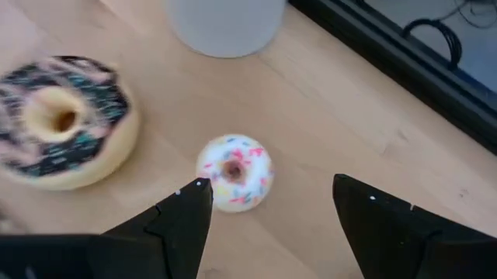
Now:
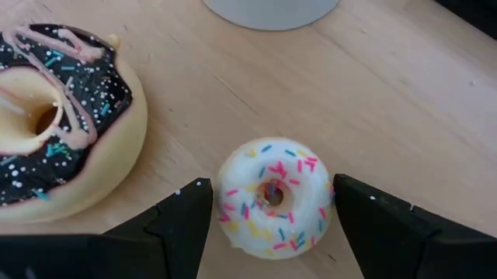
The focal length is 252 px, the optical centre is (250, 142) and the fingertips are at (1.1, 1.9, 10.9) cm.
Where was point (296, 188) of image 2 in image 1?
[248, 166]
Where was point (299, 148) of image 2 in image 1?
[251, 141]
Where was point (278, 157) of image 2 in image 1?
[237, 147]
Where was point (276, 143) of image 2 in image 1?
[236, 138]
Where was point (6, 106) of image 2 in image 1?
[42, 112]
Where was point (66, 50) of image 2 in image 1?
[85, 75]
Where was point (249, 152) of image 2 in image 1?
[218, 142]
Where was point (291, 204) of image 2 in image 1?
[244, 176]
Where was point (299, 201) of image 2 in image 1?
[249, 173]
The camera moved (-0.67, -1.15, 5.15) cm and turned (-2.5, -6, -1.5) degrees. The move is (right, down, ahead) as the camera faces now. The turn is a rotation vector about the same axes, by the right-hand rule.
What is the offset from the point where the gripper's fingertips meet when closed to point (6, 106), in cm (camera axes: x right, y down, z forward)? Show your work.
Match in image 1: (42, 112)
Lens distortion: small
Without the rotation = (42, 112) rotated by (2.5, 6, 1.5) degrees = (83, 99)
Parallax in x = 83 - 6 = 77 px
Pixels from centre = 83 - 250 = -167 px
Depth = (focal length * move right - pixels from centre * move ahead) / parallax = (252 * (-0.67) - (-167) * 5.15) / 77 = (-168.84 - (-860.05)) / 77 = 691.21 / 77 = 9.0 cm
Right of the camera = (x - centre x) * depth / focal length = (6 - 250) * 9.0 / 252 = -8.7 cm
Down from the camera = (y - centre y) * depth / focal length = (106 - 142) * 9.0 / 252 = -1.3 cm
From the fingertips = (right, down, depth) - fingertips = (-8.7, -1.3, 9.0) - (1.1, 1.9, 10.9) = (-9.8, -3.2, -1.9) cm
Is that point where the fingertips would close? no
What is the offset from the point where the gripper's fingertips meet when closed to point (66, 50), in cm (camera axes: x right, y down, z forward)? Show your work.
Match in image 1: (85, 75)
Lens distortion: small
Without the rotation = (85, 75) rotated by (2.5, 6, 1.5) degrees = (120, 64)
Parallax in x = 120 - 66 = 54 px
Pixels from centre = 120 - 250 = -130 px
Depth = (focal length * move right - pixels from centre * move ahead) / parallax = (252 * (-0.67) - (-130) * 5.15) / 54 = (-168.84 - (-669.5)) / 54 = 500.66 / 54 = 9.3 cm
Right of the camera = (x - centre x) * depth / focal length = (66 - 250) * 9.3 / 252 = -6.8 cm
Down from the camera = (y - centre y) * depth / focal length = (50 - 142) * 9.3 / 252 = -3.4 cm
From the fingertips = (right, down, depth) - fingertips = (-6.8, -3.4, 9.3) - (1.1, 1.9, 10.9) = (-7.9, -5.3, -1.6) cm
Is that point where the fingertips would close? no
